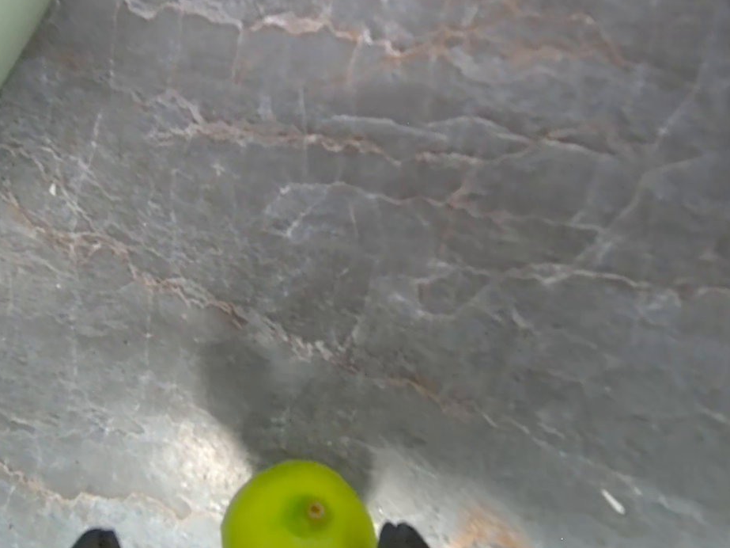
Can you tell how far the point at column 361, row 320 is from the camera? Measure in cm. 12 centimetres
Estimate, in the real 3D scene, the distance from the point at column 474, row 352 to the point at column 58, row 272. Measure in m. 0.10 metres
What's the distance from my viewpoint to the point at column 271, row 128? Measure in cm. 11 centimetres
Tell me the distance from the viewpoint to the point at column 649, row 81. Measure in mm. 111 millimetres
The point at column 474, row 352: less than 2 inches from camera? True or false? false
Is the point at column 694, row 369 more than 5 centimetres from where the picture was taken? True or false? true
